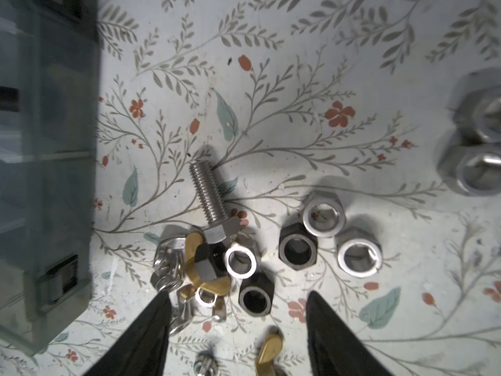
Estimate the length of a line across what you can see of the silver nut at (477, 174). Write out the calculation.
True size ≈ 2.3 cm
Opposite edges: (477, 145), (477, 195)
Size in pixels = 195 − 145 = 50 px
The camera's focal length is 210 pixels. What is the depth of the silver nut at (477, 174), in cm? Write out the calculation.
Distance from the camera = focal length × true size ÷ size in pixels = 210 × 2.3 ÷ 50 = 9.7 cm
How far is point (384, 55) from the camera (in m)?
0.113
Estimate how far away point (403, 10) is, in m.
0.108
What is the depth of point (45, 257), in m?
0.153
